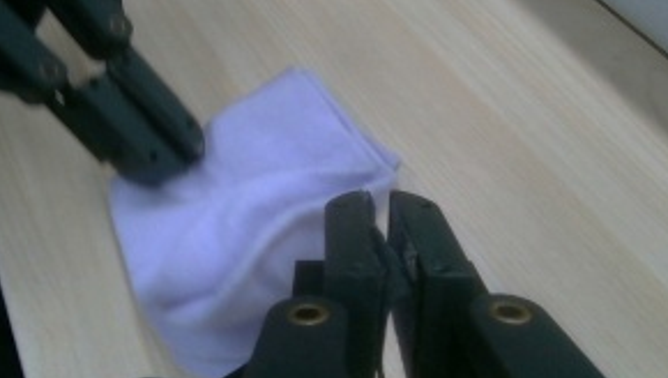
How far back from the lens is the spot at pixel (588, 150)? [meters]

0.190 m

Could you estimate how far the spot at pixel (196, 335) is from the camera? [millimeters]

147 mm

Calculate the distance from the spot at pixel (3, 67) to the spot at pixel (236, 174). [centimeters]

7.1 cm

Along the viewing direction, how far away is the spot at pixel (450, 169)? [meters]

0.189 m

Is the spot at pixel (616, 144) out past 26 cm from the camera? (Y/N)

N

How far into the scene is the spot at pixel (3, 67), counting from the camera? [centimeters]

13.4 cm

